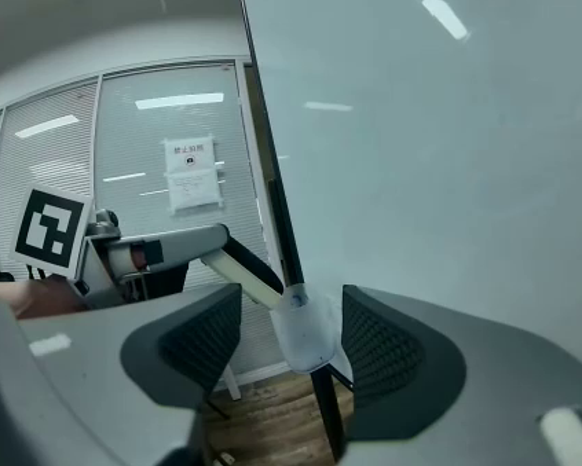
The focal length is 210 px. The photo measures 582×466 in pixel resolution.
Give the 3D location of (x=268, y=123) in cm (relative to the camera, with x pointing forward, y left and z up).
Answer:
(30.8, 3.7, 17.9)

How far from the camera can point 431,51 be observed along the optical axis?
0.077m

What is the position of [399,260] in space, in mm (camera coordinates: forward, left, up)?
(155, -85, -24)

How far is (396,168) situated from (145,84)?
68.03 inches

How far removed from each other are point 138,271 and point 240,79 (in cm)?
159.8

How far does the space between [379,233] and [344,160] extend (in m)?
0.073

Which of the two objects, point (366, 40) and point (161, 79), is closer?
point (366, 40)

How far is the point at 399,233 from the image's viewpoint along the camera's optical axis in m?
0.148

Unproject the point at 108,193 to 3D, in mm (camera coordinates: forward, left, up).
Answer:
(1032, 1141, 197)

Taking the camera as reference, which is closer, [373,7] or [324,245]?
[373,7]

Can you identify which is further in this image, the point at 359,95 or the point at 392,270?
the point at 392,270

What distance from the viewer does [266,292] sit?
221 millimetres

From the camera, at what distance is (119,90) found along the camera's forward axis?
0.980 m

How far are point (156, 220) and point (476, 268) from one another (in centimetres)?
139.0

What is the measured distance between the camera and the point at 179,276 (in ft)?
0.643

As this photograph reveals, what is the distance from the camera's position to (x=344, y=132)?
16.9 centimetres

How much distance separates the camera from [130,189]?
107.5 centimetres

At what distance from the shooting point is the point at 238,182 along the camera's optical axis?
4.210 ft

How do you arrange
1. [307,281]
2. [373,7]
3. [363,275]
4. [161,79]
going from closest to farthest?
[373,7], [363,275], [307,281], [161,79]

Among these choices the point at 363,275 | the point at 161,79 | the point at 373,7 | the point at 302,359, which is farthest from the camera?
the point at 161,79

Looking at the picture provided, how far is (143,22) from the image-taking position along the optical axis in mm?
937

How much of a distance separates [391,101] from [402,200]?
7.1 centimetres

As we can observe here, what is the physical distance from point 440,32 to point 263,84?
0.299 meters
